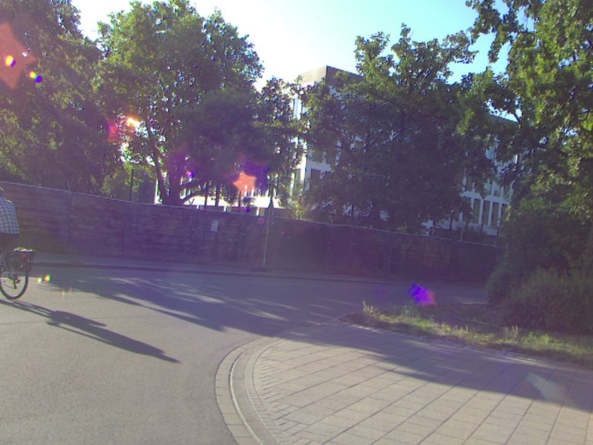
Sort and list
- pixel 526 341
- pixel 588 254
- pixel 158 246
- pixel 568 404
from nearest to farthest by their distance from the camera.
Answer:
pixel 568 404 → pixel 526 341 → pixel 588 254 → pixel 158 246

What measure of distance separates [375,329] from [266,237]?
15.5 metres

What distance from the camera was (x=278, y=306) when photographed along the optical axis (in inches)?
590

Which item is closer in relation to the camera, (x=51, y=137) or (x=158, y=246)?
(x=51, y=137)

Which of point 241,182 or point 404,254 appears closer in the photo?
point 241,182

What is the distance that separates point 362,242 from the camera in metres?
31.1

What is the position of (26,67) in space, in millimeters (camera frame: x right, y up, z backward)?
(-8460, 4639, -19869)

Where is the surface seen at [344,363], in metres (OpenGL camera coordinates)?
(0.64, -1.82, -8.23)

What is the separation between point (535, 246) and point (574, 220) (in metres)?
1.31

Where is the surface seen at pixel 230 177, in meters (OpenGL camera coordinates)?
(-2.78, 1.79, -26.35)

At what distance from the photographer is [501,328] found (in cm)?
1365

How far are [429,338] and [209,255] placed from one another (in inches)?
598

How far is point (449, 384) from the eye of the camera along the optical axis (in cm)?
759

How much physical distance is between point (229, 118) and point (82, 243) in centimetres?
789

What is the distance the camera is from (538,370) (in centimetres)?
935

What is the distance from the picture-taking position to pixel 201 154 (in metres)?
26.1

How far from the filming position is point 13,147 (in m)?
25.1

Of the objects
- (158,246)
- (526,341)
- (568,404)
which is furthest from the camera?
(158,246)

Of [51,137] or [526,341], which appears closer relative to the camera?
[526,341]

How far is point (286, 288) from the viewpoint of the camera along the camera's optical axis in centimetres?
2019

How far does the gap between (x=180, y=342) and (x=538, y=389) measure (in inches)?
190

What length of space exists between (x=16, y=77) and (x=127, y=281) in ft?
27.4

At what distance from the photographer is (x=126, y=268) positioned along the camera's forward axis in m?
20.6
